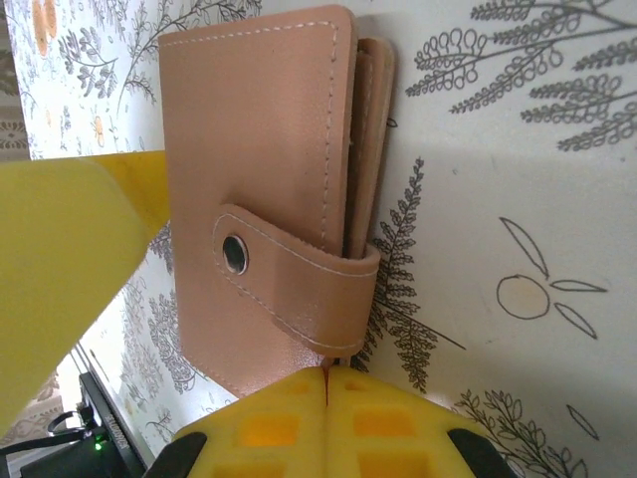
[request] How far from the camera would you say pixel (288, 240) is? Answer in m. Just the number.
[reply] 0.080
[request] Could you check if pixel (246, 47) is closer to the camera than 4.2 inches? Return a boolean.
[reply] True
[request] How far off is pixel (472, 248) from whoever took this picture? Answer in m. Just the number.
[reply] 0.070
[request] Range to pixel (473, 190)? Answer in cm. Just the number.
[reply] 6.8
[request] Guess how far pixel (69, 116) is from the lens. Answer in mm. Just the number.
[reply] 267
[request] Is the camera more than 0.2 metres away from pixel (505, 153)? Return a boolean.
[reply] False
